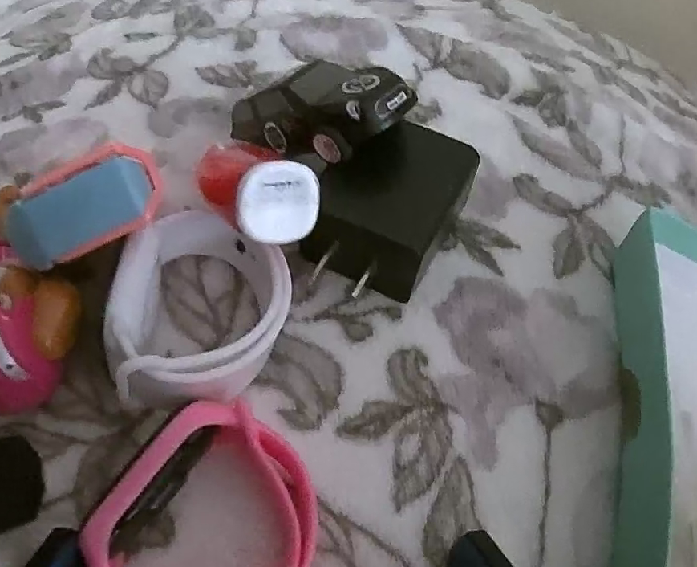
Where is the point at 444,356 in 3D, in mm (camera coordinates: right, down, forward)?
(28, 21, 142)

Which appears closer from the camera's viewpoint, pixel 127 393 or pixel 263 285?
pixel 127 393

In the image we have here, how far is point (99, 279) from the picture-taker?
4.59 inches

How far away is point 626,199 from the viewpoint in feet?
0.662

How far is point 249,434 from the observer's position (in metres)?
0.114

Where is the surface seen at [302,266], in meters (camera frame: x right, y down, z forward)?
(-0.014, -0.005, 0.156)

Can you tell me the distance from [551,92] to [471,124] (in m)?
0.063

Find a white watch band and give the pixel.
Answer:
(192, 311)

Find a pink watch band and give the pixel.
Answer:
(200, 544)

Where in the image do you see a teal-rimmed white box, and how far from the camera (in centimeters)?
[634, 439], 12.2 centimeters

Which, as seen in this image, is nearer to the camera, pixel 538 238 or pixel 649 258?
pixel 649 258

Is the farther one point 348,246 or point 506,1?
point 506,1

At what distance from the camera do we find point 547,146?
0.213m

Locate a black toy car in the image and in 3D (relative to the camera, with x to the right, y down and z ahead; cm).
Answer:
(329, 102), at (-0.4, -5.3, 13.8)

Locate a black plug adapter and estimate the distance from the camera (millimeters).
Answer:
[401, 214], 139 millimeters

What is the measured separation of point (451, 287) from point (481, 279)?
12mm

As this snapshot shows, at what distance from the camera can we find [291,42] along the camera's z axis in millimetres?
241

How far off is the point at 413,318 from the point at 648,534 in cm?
9.2

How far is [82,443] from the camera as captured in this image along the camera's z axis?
0.113 m

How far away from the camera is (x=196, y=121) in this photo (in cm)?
19.8

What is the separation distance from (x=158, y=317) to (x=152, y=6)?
261 mm

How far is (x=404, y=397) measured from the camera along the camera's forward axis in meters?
0.133
